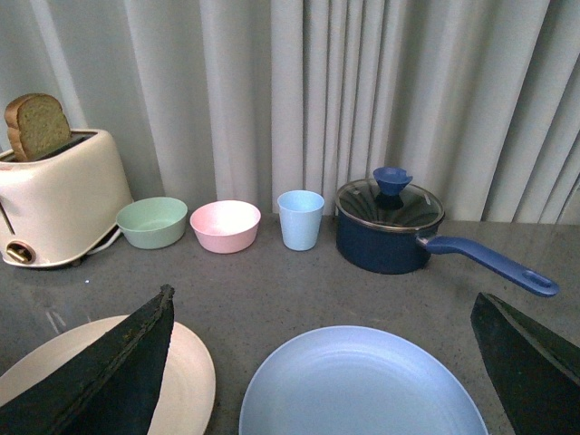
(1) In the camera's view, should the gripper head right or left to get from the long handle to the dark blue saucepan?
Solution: Left
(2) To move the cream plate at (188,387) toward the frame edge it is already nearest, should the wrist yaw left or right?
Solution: Right
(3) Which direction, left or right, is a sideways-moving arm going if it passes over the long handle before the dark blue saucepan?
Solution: Left
